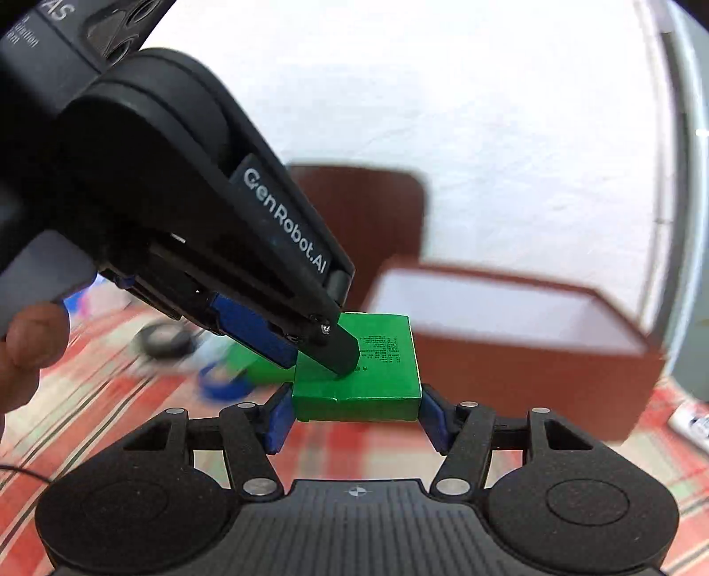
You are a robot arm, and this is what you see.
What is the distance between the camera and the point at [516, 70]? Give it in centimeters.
~38.4cm.
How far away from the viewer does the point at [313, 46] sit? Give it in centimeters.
~39.7cm.
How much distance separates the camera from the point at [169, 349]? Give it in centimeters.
~30.6cm.
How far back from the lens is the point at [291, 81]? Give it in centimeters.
~41.8cm.
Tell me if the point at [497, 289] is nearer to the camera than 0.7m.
Yep.
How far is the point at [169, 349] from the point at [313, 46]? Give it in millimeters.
~492mm.
